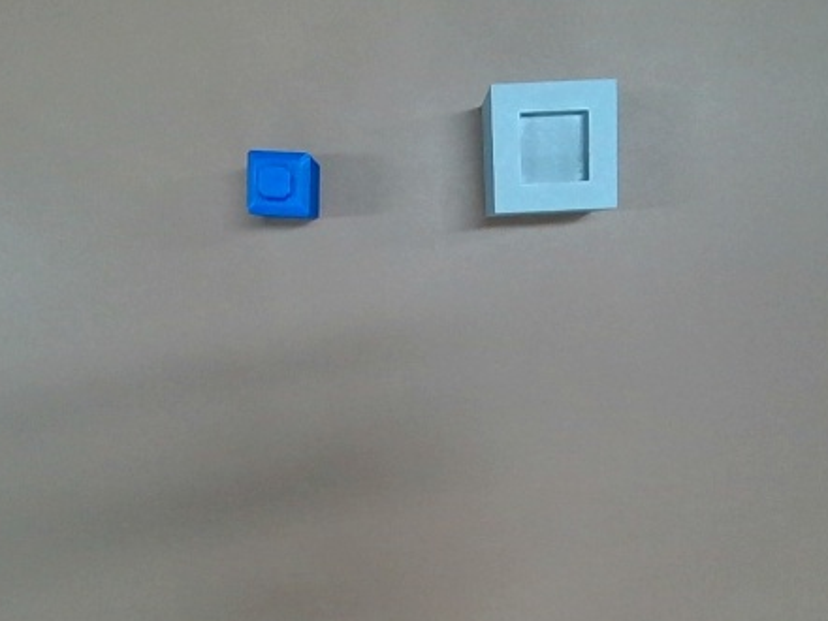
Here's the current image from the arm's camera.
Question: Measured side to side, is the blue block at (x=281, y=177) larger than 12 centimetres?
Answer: no

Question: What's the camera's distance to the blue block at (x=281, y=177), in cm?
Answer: approx. 51.8 centimetres

